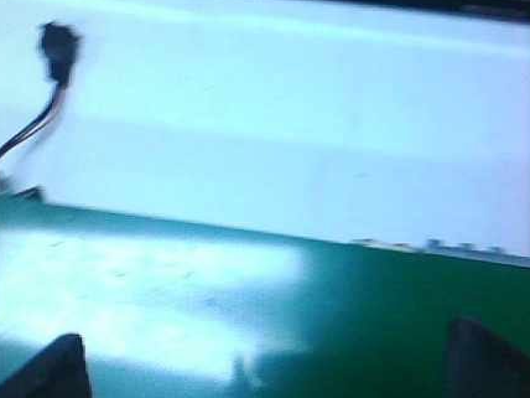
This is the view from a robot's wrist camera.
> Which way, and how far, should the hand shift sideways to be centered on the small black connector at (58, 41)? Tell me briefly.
From here, 13.1 centimeters left.
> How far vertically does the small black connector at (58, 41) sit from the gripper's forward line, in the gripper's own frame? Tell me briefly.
3.4 centimeters up relative to the gripper axis.
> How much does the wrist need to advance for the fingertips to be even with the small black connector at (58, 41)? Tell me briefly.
Estimated 29.6 centimeters.
